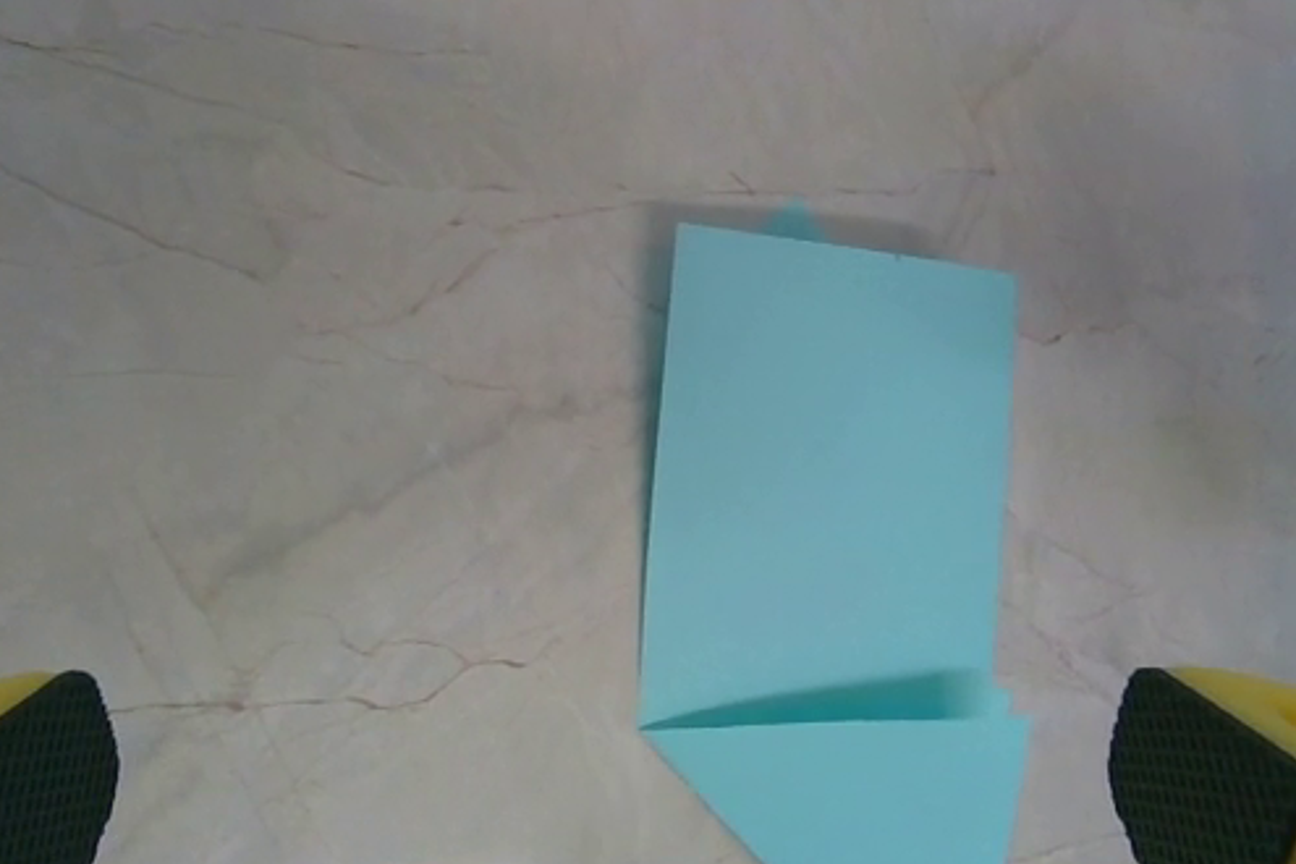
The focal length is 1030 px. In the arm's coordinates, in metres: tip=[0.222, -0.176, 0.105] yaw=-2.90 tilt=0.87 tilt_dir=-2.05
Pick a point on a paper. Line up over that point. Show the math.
Paper: pixel (820, 697)
Spot straight below the gripper: (262, 629)
Error right in the picture: about 0.116 m
Error up in the picture: about -0.022 m
Picture right, in the arm's axes = (cos(yaw), sin(yaw)) = (cos(-2.90), sin(-2.90)) = (-0.971, -0.239)
Picture up, in the arm's axes = (-sin(yaw), cos(yaw)) = (0.239, -0.971)
Move = error right * picture right + error up * picture up = 0.116 * (-0.971, -0.239) + (-0.022) * (0.239, -0.971) = (-0.118, -0.006) m
Goal = tip + move = (0.222, -0.176) + (-0.118, -0.006) = (0.104, -0.182) m
Distance to move = sqrt((-0.118)^2 + (-0.006)^2) = 0.118 m
Lined up already (within 0.02 m)? 0.118 >= 0.02, so no
